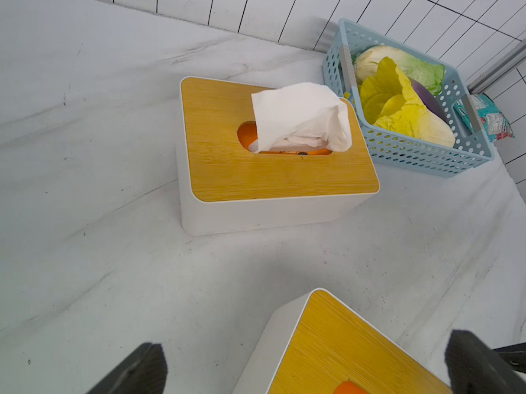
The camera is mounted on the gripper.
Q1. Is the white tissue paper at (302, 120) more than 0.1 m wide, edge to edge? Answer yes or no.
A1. no

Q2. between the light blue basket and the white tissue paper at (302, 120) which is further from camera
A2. the light blue basket

